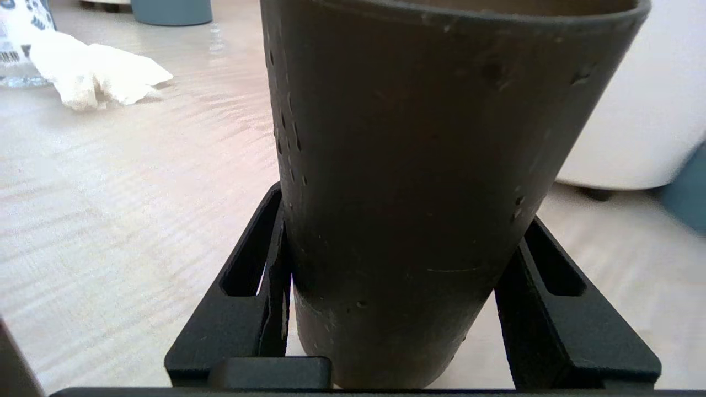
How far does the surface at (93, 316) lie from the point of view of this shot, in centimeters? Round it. 16 centimeters.
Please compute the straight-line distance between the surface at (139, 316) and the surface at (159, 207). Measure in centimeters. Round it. 8 centimeters.
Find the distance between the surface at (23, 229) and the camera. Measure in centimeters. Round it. 20 centimeters.
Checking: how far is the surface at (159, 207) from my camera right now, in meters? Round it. 0.22 meters.
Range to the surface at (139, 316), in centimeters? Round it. 16 centimeters.
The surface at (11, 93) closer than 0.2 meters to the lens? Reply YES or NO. NO.
